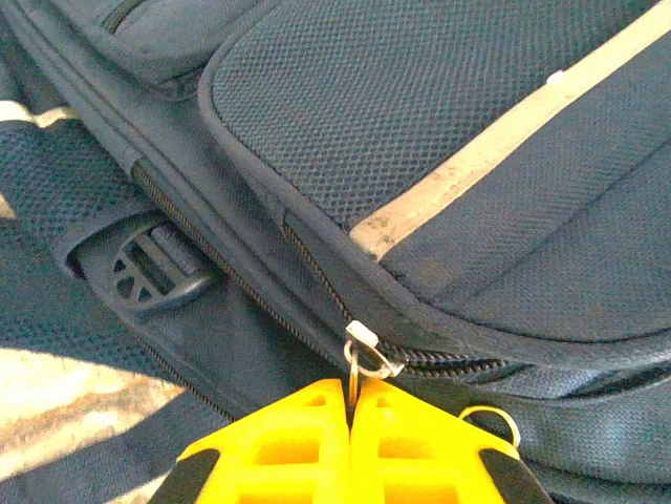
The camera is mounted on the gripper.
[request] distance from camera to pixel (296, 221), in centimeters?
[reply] I'd say 8.8 cm.
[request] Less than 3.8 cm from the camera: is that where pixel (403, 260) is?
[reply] No
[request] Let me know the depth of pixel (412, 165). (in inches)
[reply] About 3.4 in.
